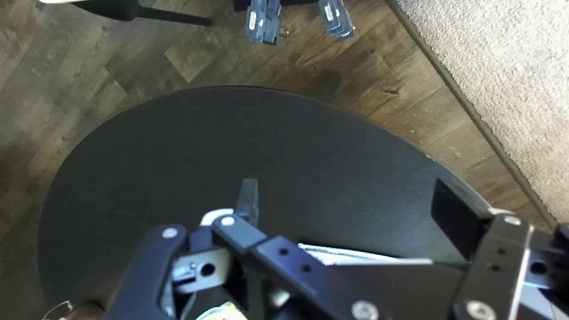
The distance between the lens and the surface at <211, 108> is 51.0 centimeters.
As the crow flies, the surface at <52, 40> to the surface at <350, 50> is 133.7 centimeters.
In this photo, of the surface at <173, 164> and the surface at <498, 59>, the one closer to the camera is the surface at <173, 164>.
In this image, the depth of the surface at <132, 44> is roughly 138.8 centimeters.
